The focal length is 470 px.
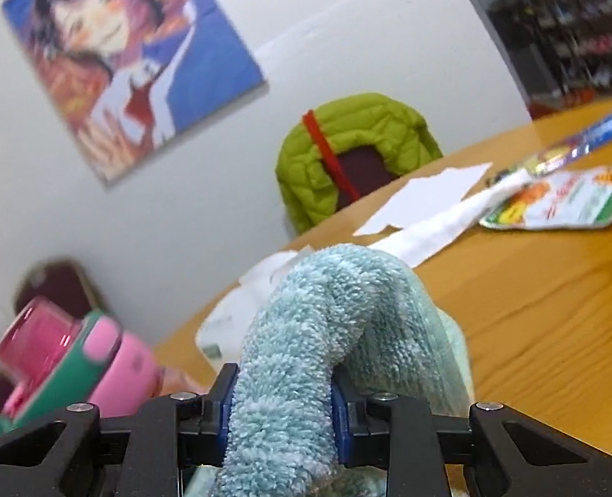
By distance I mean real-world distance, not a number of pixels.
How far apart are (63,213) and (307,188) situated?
3.011 feet

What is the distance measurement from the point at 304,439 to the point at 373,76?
1.647 m

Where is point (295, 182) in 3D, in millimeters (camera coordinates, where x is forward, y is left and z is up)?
(1488, 33, 206)

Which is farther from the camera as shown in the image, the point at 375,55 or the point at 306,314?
the point at 375,55

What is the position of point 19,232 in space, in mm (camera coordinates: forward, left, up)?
(1608, 1108, 72)

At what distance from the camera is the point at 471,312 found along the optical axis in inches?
13.65

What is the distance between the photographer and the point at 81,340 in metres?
0.162

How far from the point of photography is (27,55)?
1441mm

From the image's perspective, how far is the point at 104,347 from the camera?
166 mm

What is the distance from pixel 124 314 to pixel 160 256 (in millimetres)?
284

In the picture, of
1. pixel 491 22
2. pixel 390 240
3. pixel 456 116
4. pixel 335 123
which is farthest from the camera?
pixel 491 22

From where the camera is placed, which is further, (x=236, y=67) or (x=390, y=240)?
(x=236, y=67)

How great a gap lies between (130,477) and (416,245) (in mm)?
455

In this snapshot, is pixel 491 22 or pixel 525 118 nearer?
pixel 525 118

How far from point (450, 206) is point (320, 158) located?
0.953m

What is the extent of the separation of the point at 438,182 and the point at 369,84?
1.063 meters

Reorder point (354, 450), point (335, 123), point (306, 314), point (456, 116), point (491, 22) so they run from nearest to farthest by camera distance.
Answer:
point (354, 450) < point (306, 314) < point (335, 123) < point (456, 116) < point (491, 22)

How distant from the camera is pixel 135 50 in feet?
4.864

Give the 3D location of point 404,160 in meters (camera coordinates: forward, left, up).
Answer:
(1.448, -0.308, 0.277)

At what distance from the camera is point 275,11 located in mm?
1498

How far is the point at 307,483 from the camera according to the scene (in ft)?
0.291

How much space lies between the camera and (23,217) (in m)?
1.596

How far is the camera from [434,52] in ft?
5.188
